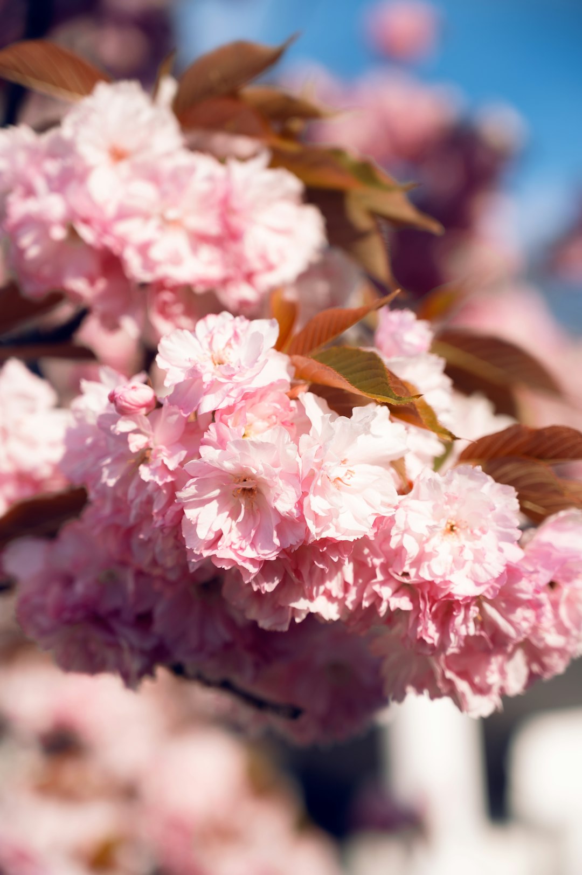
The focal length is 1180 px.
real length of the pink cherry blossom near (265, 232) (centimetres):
5.3
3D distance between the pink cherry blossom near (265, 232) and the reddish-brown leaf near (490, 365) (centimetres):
9.4
